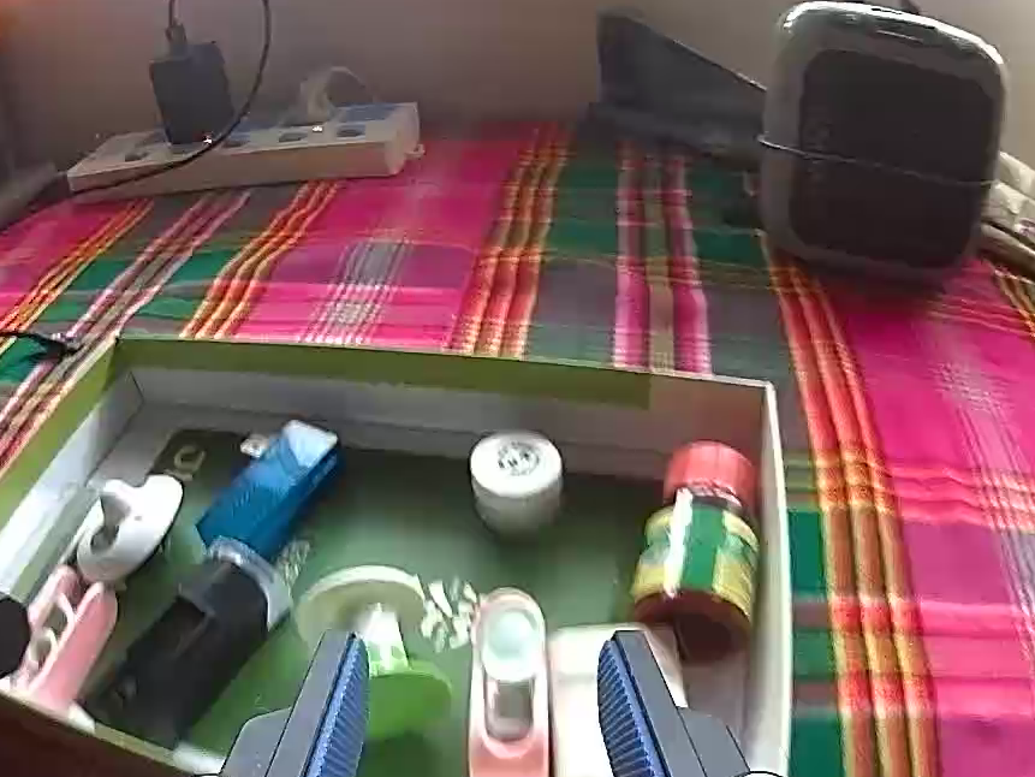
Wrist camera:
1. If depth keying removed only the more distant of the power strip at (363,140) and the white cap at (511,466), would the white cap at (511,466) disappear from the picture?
no
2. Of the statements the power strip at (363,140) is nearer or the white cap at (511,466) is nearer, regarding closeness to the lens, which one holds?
the white cap is nearer
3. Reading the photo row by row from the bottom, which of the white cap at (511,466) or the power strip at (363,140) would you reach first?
the white cap
